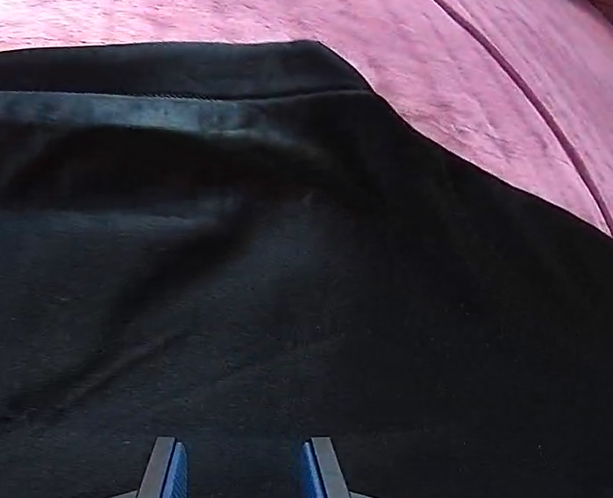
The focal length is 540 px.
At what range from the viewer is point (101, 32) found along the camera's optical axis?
24.8 cm

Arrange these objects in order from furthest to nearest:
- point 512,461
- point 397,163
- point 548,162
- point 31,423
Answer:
point 548,162 → point 397,163 → point 512,461 → point 31,423

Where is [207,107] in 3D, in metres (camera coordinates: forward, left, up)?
(0.223, 0.041, 0.061)

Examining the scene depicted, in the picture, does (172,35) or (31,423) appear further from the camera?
(172,35)

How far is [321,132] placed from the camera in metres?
0.245

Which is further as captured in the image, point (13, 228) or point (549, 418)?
point (549, 418)

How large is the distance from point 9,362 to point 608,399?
0.915ft

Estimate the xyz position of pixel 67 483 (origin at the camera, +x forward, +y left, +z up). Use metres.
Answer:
(0.129, 0.066, -0.065)

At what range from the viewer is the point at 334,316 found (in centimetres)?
20.5

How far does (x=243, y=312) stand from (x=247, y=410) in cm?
3.6

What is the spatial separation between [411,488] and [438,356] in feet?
0.189

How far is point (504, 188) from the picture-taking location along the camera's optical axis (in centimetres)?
28.9

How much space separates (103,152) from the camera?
7.55 inches

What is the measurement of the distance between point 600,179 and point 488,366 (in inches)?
12.29

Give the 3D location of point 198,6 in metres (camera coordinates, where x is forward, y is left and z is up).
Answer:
(0.294, 0.060, 0.147)

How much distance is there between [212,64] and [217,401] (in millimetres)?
162

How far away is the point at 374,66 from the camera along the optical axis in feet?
1.110

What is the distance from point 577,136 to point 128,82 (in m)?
0.424

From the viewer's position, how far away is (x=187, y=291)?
182 mm

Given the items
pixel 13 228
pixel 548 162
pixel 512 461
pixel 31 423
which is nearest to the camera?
pixel 31 423

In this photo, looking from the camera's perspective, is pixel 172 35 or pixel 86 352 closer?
pixel 86 352

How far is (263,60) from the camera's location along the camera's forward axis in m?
0.262

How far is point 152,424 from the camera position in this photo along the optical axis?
152 mm
